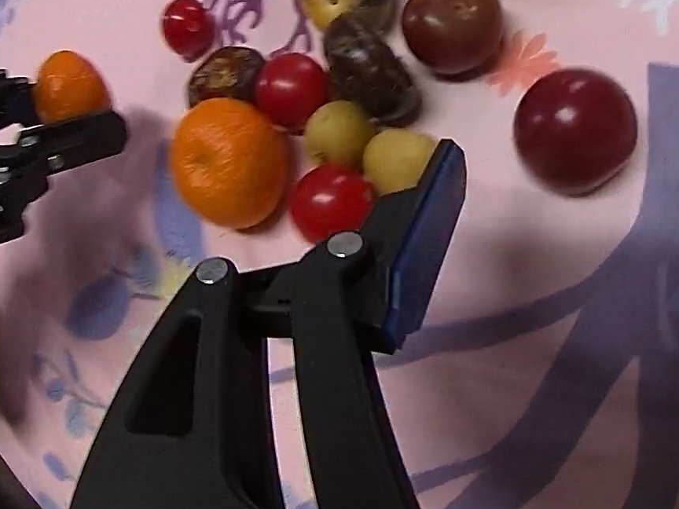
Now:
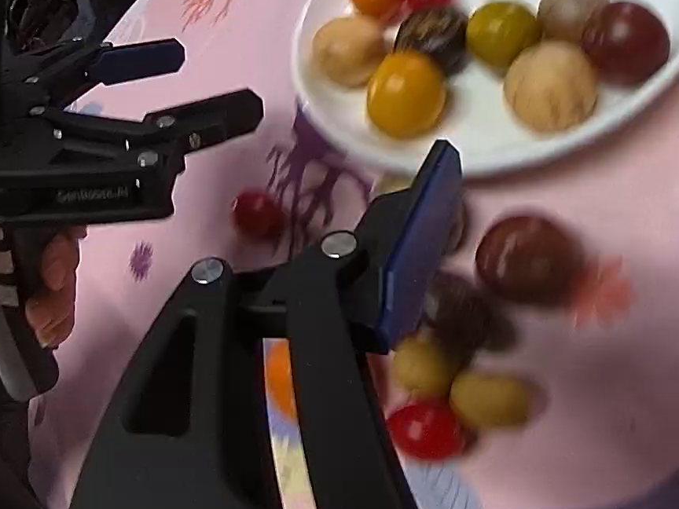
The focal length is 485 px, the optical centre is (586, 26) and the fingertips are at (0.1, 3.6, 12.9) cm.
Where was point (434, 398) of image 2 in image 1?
[346, 163]
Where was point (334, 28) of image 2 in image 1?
out of view
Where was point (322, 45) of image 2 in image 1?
out of view
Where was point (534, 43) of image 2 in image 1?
out of view
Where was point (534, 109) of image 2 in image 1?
out of view
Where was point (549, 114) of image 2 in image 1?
out of view
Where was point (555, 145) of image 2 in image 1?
out of view
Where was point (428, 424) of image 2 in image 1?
[337, 189]
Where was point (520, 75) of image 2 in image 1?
out of view
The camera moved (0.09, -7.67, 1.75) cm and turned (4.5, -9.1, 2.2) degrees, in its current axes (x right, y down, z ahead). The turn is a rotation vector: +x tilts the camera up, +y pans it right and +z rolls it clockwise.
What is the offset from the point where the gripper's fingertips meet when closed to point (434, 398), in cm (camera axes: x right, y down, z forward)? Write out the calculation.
In image 1: (346, 163)
Lens distortion: too large to triangulate
Estimated depth: about 13.1 cm
Right of the camera: about -5.5 cm
Down from the camera: about 13.6 cm
From the fingertips = (right, down, depth) - fingertips = (-5.5, 13.6, 13.1) - (0.1, 3.6, 12.9) = (-5.6, 10.0, 0.2) cm
Between the fingers? no
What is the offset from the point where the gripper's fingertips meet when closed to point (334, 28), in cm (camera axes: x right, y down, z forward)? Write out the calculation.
In image 1: out of view, so can't triangulate
Estimated depth: about 24.3 cm
Right of the camera: about -14.0 cm
Down from the camera: about 0.1 cm
From the fingertips = (right, down, depth) - fingertips = (-14.0, 0.1, 24.3) - (0.1, 3.6, 12.9) = (-14.1, -3.5, 11.4) cm
Between the fingers? no
